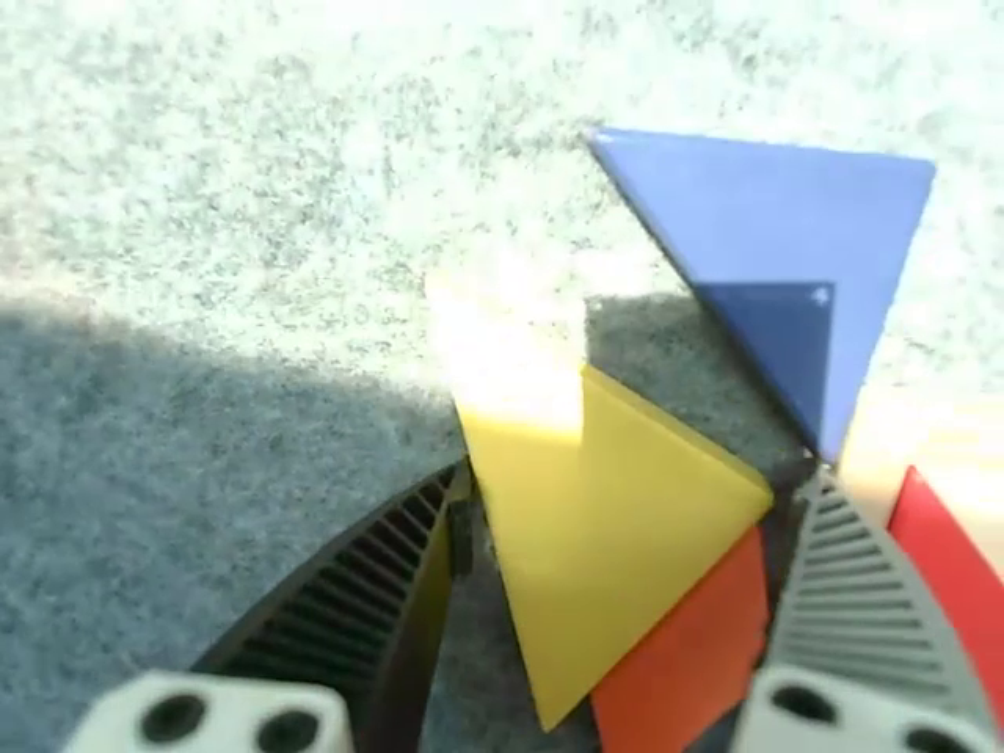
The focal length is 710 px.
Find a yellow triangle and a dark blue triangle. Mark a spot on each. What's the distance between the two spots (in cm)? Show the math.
Yellow triangle: at (615, 505), depth ≈ 12.0 cm
Dark blue triangle: at (789, 239), depth ≈ 10.3 cm
Gap in the image plane ≈ 4.7 cm
Depth gap = 12.0 - 10.3 = 1.7 cm
Distance = sqrt(gap in the image plane^2 + depth gap^2) = sqrt(4.7^2 + 1.7^2) = 5.0 cm
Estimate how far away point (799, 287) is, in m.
0.105
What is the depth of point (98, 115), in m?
0.103
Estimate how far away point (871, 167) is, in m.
0.099
